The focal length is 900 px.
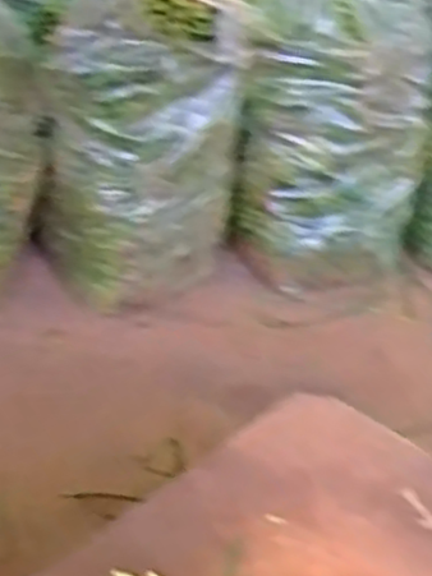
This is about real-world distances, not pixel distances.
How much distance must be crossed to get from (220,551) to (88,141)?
764 millimetres

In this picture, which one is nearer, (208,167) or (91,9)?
(91,9)

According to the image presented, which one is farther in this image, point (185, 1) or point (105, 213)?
point (105, 213)

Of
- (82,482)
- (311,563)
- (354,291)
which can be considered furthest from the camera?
(354,291)

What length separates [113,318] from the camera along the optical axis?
1391 mm

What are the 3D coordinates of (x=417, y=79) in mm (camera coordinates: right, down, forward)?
(321, -333, 1468)

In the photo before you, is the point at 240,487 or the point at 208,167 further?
the point at 208,167

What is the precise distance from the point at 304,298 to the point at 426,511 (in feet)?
2.821

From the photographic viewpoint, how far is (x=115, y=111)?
1242 mm

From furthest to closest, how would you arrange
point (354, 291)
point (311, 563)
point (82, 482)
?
point (354, 291) → point (82, 482) → point (311, 563)

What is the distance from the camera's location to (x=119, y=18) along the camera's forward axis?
3.889 ft

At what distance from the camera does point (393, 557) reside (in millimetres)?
651

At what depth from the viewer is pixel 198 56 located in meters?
1.285

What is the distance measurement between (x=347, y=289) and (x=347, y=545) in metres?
0.921

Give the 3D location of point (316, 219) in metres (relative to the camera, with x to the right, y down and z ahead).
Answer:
(0.161, -0.111, 1.471)

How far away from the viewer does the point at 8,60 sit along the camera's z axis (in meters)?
1.187

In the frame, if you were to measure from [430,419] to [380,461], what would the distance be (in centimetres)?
61.5

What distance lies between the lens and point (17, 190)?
4.206 ft

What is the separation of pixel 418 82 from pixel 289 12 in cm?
29.1

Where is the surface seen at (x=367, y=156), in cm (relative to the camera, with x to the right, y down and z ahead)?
(23.7, -20.6, 143.6)

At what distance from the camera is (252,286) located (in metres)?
1.492

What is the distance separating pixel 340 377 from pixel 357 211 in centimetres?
27.3

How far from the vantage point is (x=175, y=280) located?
1.430 m
